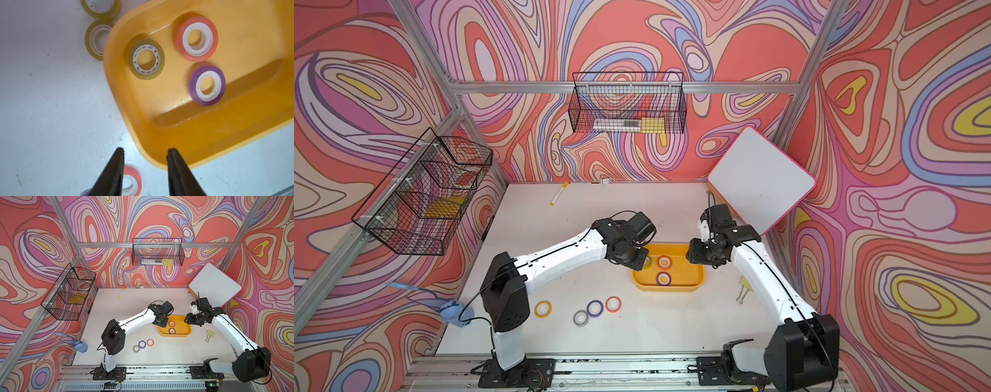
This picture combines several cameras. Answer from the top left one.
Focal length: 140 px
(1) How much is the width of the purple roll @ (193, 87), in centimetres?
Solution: Roughly 5.3 centimetres
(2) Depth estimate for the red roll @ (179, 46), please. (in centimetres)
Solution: Roughly 18.1 centimetres
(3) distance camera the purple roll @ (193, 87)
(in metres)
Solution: Roughly 0.198 metres
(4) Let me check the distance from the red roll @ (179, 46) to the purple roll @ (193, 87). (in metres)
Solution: Roughly 0.059 metres
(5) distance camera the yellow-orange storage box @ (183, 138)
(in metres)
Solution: Roughly 0.191 metres
